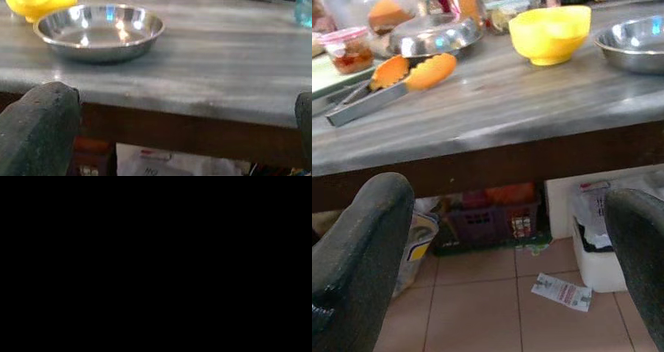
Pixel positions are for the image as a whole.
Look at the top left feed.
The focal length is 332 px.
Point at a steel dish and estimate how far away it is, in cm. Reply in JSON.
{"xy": [99, 31], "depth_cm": 43.6}
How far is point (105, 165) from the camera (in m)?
1.023
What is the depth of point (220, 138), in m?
0.334
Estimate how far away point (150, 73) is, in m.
0.353
